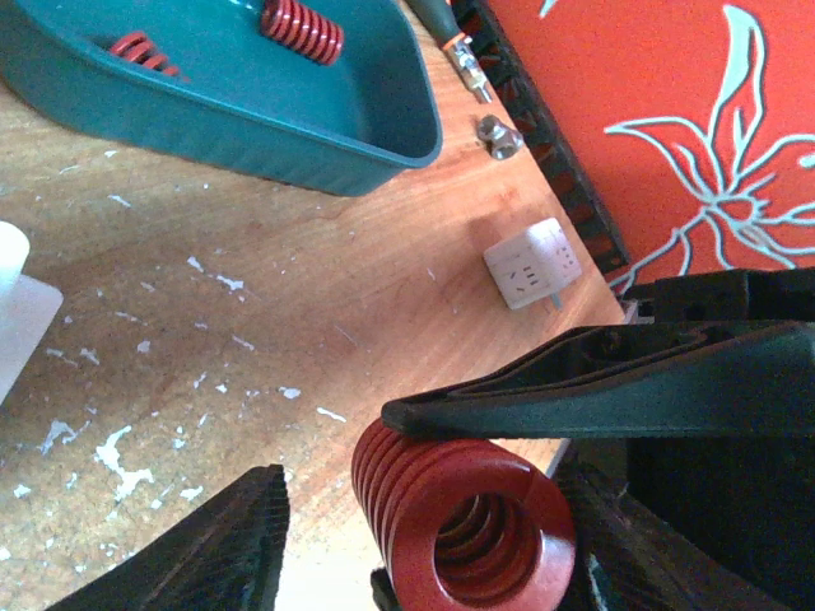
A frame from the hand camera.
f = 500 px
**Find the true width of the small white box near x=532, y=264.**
about 0.07 m

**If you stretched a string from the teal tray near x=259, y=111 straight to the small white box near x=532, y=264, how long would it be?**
about 0.25 m

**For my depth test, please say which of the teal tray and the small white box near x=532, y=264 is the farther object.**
the small white box

